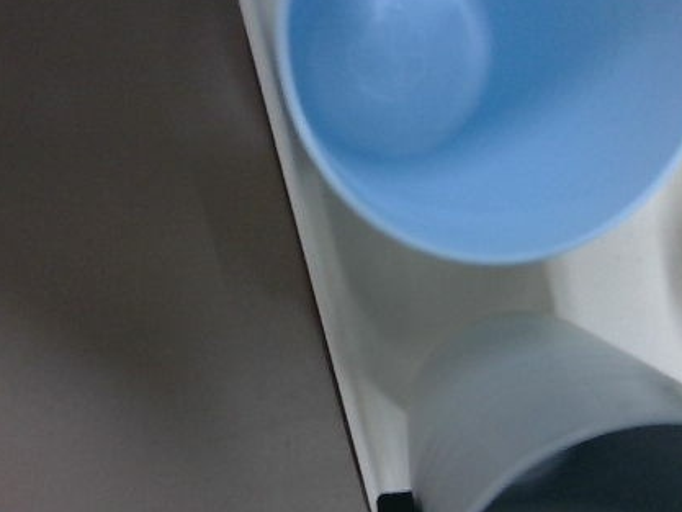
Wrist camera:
Pixel (453, 485) has a depth from the camera of 13.8 centimeters.
The range from the camera to pixel (669, 162) is 13.8 centimeters.
The segment joining pixel (527, 144) and pixel (386, 256) has a length of 5.9 centimeters.
From the camera's viewpoint, the farther of pixel (386, 256) and pixel (527, 144) is pixel (386, 256).
